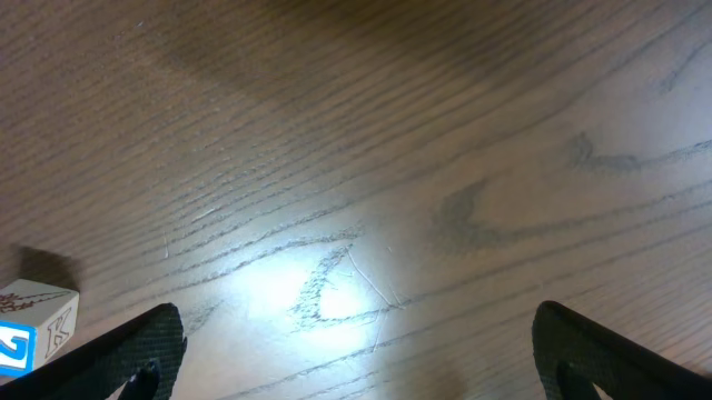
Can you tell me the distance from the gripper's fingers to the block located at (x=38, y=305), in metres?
0.169 meters
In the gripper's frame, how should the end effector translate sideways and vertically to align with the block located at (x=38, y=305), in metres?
0.150 meters left, then 0.046 meters down
